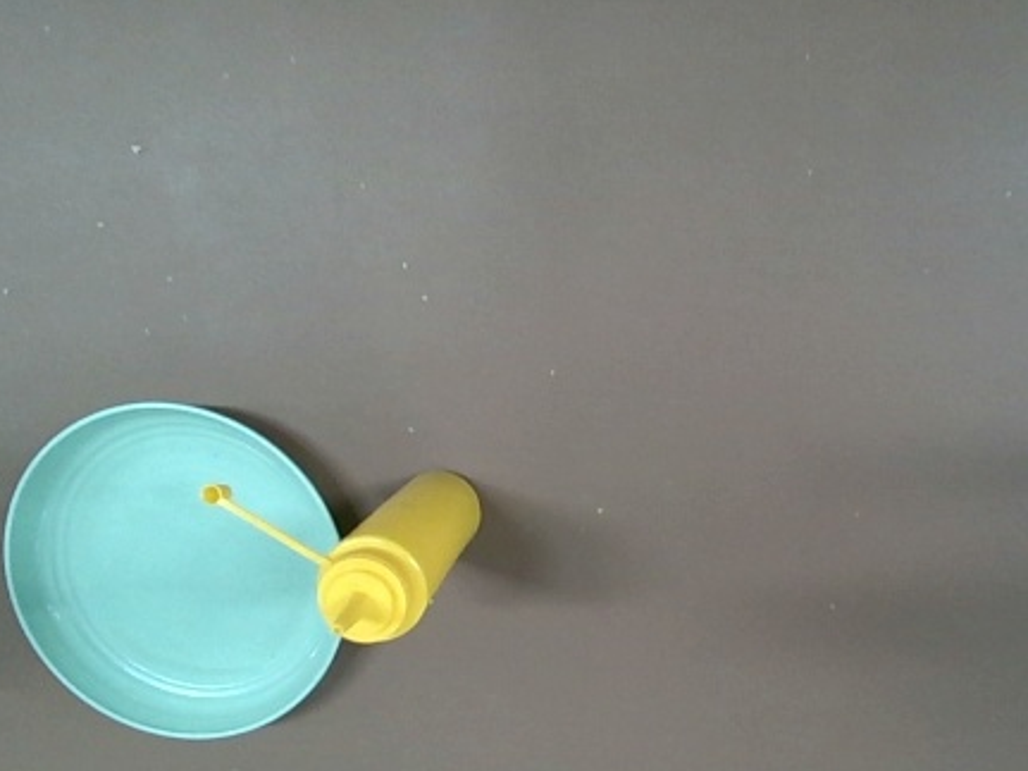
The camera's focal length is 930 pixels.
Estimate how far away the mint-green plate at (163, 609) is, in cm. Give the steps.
True size: about 19.7 cm
Opposite edges: (171, 404), (171, 736)
Size in the image = 736 - 404 = 332 px
Depth = focal length * true size / size in the image = 930 * 19.7 / 332 = 55.2 cm
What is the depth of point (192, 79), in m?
0.48
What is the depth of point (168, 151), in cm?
49.2
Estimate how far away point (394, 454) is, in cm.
52.1
